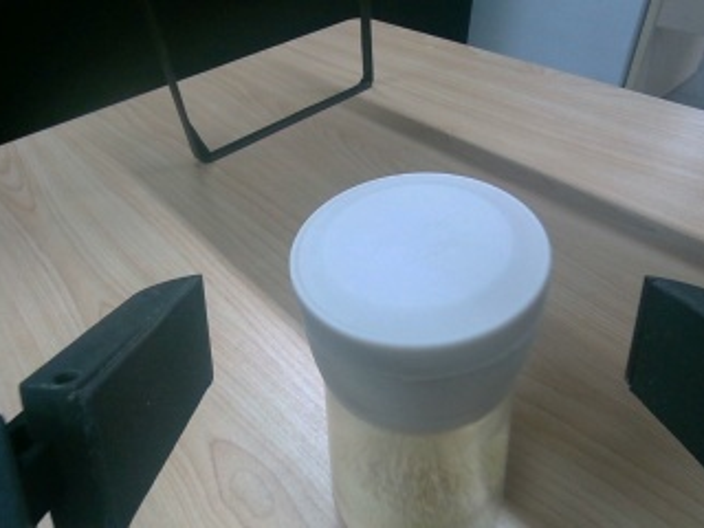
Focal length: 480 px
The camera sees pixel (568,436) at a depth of 28 cm.
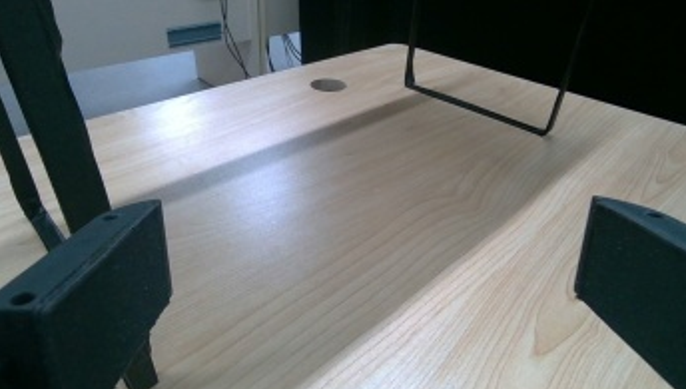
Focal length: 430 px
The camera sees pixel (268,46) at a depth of 198 cm.
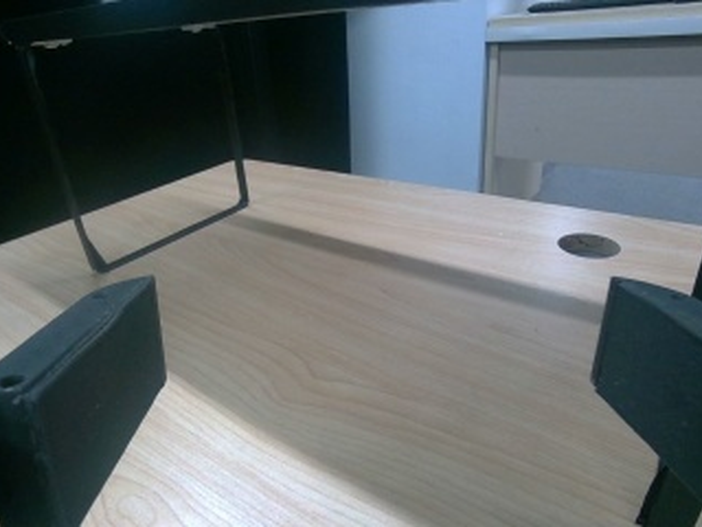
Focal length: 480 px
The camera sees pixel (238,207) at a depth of 73 cm.
